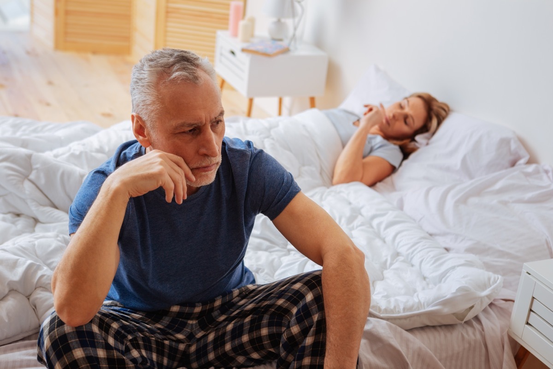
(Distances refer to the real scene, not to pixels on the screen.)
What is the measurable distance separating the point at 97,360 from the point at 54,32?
4314 millimetres

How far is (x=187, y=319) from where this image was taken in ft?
4.35

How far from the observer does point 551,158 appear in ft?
6.55

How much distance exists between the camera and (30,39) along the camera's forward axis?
5043 mm

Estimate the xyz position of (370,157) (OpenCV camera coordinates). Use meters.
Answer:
(0.38, -0.11, 2.29)

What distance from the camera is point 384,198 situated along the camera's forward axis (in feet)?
6.70

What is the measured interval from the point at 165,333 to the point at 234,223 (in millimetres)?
289

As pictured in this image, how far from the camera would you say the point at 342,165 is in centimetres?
221

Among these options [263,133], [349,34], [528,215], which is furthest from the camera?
[349,34]

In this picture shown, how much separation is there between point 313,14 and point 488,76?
151 cm

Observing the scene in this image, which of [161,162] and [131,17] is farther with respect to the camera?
[131,17]

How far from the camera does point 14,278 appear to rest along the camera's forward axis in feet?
4.45

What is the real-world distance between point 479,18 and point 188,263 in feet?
5.34

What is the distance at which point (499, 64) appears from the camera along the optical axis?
2.18 m

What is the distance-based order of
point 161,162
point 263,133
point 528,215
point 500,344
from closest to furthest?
point 161,162 → point 500,344 → point 528,215 → point 263,133

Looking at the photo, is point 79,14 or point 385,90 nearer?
point 385,90

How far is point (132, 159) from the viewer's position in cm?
129

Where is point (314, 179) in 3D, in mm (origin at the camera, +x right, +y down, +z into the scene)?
(149, -19, 2217)

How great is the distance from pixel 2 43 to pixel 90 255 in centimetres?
437

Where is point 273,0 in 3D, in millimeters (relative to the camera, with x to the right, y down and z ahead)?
(-17, -1023, 3188)

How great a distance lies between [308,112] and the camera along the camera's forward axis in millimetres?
2488

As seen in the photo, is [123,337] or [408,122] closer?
[123,337]

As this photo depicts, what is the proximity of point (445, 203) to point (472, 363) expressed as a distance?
0.63 metres
